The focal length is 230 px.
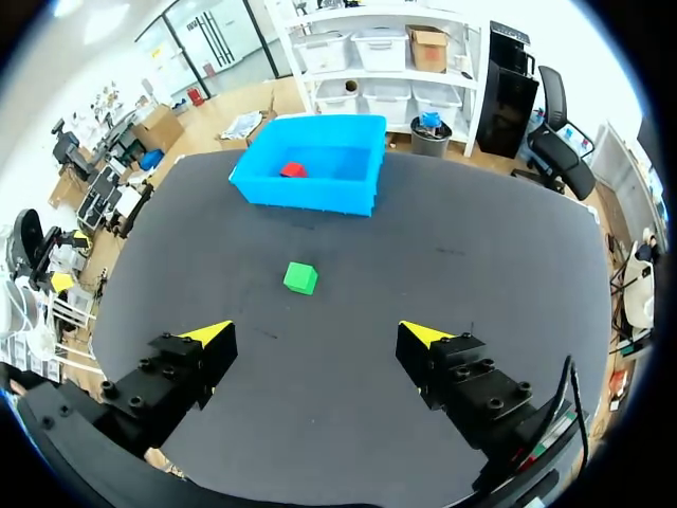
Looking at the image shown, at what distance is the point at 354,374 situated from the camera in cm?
22.2

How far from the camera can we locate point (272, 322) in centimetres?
27.3

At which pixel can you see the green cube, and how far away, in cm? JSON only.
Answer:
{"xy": [300, 278], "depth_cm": 26.1}

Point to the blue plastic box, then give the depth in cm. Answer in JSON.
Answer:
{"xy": [307, 194], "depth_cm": 30.5}

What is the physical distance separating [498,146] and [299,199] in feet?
5.468

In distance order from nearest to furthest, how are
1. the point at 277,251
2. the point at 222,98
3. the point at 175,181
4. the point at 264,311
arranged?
1. the point at 264,311
2. the point at 277,251
3. the point at 175,181
4. the point at 222,98

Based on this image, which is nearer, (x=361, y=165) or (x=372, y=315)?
(x=372, y=315)

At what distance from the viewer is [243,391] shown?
23.5 cm

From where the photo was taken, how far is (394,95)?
1102 millimetres

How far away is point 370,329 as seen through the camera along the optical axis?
243 millimetres

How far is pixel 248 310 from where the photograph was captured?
288 mm

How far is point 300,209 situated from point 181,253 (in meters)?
0.249

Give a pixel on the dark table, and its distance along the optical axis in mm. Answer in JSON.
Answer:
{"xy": [454, 255], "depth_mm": 258}

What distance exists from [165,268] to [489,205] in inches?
23.05

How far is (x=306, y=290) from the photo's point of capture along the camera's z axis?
264 millimetres

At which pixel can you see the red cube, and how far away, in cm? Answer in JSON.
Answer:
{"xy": [293, 170], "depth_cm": 35.0}

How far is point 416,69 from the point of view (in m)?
0.874

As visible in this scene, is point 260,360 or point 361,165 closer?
point 260,360

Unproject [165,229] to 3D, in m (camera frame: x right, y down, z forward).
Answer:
(-0.365, -0.041, 0.414)

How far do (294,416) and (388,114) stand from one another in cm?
151.8

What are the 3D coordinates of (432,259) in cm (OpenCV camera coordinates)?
(13.5, 1.6, 26.3)
